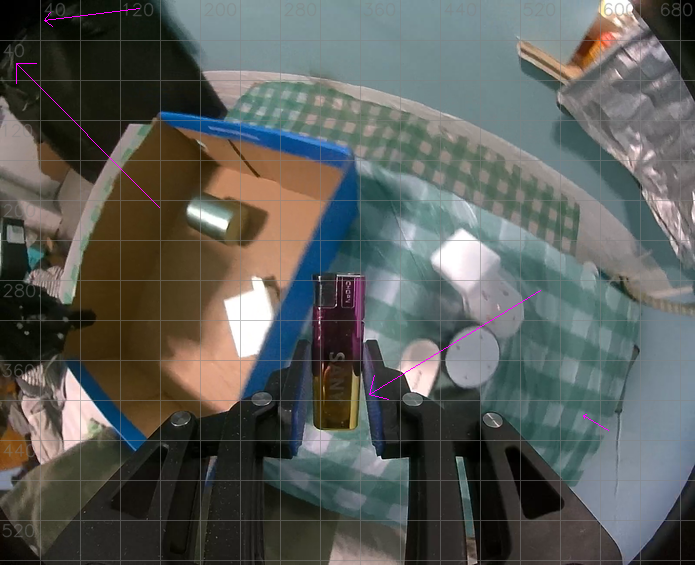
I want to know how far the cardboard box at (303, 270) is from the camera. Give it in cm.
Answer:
18 cm
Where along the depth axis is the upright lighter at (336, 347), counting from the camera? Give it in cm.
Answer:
11 cm
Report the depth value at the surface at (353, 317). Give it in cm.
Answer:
11 cm
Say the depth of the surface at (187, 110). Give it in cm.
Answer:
78 cm
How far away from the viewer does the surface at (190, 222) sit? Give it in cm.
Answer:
26 cm
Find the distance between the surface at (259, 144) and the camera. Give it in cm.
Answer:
20 cm
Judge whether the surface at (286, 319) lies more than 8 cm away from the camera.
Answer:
yes
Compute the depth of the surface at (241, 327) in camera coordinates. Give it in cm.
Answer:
24 cm
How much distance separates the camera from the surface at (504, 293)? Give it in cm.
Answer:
23 cm
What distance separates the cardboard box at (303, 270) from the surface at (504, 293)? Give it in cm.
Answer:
20 cm
